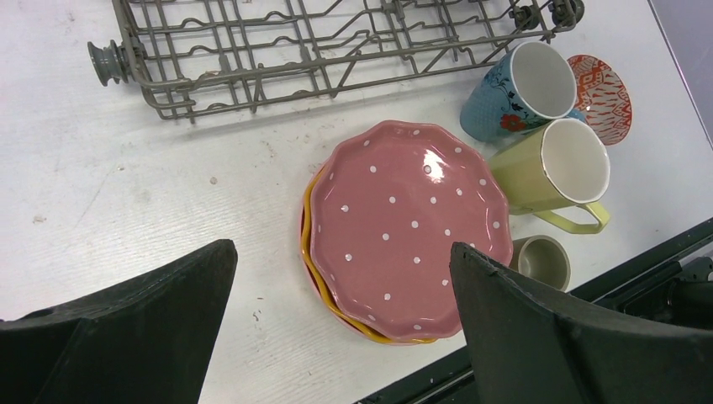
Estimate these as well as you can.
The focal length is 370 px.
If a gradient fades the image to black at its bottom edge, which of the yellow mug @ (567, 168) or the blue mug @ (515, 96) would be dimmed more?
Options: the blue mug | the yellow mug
the yellow mug
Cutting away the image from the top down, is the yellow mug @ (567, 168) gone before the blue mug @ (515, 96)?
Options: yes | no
no
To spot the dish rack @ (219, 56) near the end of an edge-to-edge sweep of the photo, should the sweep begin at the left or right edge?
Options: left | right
right
